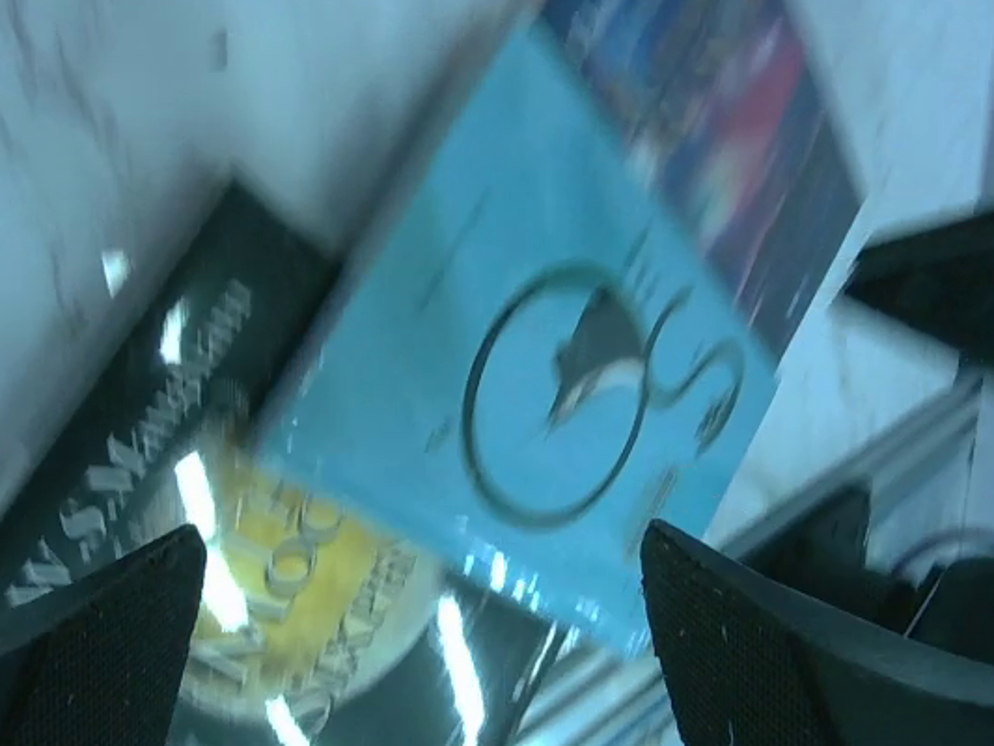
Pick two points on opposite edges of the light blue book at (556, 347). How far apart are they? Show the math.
Physical size ≈ 14.6 cm
Edges: (443, 554), (644, 188)
Apparent size = √((644 − 443)² + (554 − 188)²) = 418 px
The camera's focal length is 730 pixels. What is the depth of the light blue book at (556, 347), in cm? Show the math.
Depth = focal length × physical size ÷ apparent size = 730 × 14.6 ÷ 418 = 25.5 cm
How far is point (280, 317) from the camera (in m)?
0.202
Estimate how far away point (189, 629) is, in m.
0.140
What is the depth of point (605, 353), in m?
0.262
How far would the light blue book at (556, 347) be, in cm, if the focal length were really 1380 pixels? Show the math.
Depth = focal length × physical size ÷ apparent size = 1380 × 14.6 ÷ 418 = 48.2 cm
